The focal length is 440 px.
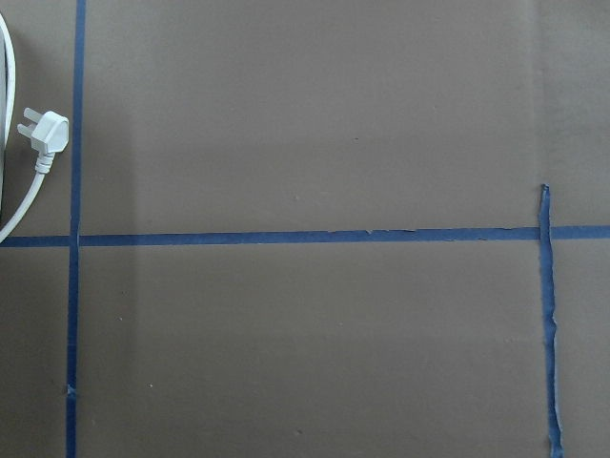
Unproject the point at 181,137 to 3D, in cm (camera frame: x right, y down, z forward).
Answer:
(-11.0, -8.4, 39.5)

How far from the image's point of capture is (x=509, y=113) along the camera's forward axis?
1.155ft

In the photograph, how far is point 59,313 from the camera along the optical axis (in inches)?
15.84

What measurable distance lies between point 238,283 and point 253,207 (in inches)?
2.61

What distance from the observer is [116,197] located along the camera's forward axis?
0.401m

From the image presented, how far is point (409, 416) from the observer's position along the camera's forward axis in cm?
34.7

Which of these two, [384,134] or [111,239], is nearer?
[384,134]

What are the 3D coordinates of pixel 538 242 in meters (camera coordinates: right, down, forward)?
(0.179, 0.009, 0.342)

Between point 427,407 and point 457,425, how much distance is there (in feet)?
0.084

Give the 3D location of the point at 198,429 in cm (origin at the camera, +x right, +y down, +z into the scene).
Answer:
(-9.0, 16.7, 37.4)

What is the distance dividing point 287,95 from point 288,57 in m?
0.034

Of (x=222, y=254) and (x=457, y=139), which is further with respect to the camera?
(x=222, y=254)

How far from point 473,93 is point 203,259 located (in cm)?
26.2

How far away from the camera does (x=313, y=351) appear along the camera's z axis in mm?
363

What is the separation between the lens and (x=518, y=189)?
347 mm

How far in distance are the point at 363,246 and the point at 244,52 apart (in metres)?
0.201

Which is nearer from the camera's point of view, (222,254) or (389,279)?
(389,279)

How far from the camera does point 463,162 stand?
13.98 inches

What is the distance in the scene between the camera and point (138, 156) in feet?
1.315

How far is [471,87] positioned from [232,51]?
207 millimetres

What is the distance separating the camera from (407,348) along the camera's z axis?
35.1 cm
